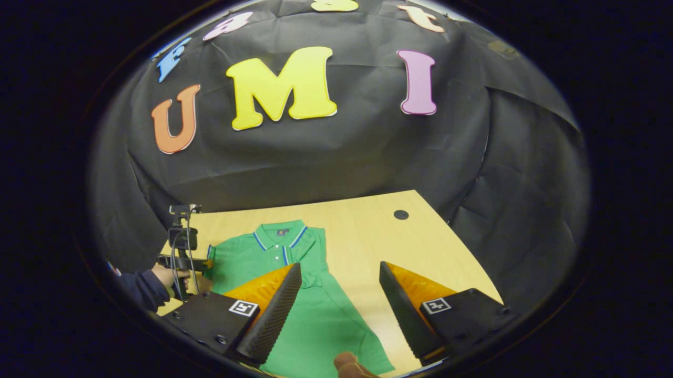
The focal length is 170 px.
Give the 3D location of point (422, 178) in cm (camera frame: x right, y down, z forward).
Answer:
(37.9, -7.6, 68.2)

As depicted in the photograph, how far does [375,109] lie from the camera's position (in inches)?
19.20

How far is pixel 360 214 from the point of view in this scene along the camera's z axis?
0.600 meters

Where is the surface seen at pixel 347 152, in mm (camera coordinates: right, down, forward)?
(38, -160, 571)

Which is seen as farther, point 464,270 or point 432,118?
point 432,118

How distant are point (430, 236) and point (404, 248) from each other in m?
0.111

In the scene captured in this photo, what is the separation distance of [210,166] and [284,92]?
1.327 ft

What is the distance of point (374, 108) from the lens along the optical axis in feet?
1.590

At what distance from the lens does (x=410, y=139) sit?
0.568m

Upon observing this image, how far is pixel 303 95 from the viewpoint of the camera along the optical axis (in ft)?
1.437

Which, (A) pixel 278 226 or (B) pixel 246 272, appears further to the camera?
(A) pixel 278 226

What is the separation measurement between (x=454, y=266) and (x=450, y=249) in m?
0.075

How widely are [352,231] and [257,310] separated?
1.562 ft

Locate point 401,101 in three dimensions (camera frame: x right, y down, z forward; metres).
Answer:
(0.222, -0.358, 0.473)

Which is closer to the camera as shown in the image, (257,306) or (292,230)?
(257,306)

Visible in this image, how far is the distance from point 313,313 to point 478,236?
3.124ft

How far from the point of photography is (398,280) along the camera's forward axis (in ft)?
0.344

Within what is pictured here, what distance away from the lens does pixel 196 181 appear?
0.516m

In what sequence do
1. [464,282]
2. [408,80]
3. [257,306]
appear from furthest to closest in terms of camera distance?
[408,80], [464,282], [257,306]

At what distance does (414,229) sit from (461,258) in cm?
19.9

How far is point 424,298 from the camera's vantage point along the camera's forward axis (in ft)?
0.243

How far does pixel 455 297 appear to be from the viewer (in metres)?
0.060

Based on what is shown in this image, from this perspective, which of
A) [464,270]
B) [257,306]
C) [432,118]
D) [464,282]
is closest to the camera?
[257,306]
